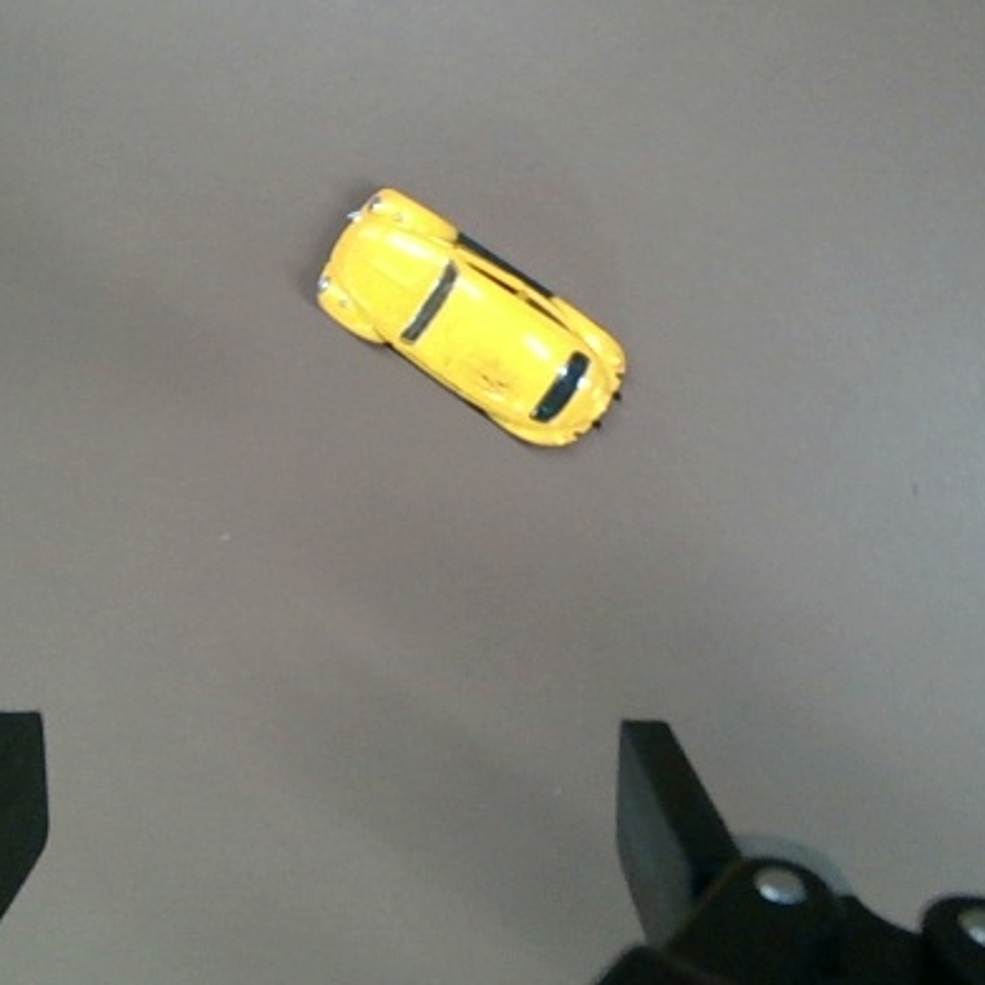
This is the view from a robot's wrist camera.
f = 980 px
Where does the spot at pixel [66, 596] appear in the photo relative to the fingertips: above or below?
Above.

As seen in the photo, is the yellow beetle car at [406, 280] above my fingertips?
Yes.

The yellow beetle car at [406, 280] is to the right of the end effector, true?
Yes.

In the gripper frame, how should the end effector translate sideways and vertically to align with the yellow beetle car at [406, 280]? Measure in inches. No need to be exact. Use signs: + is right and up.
1, 3

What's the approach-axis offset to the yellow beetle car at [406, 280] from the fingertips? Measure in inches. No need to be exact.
6

